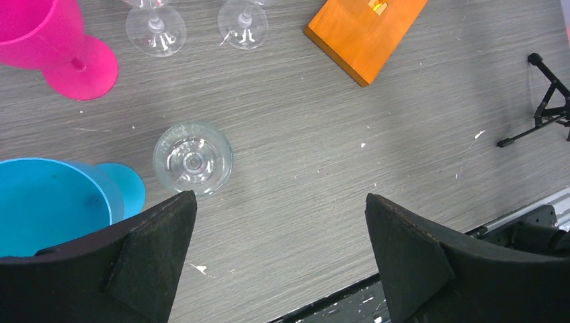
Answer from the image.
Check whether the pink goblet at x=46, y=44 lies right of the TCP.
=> no
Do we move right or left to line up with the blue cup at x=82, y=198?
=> left
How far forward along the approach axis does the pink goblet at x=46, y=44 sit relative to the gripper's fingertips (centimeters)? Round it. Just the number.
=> 10
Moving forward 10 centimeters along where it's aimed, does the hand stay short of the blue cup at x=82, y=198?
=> no
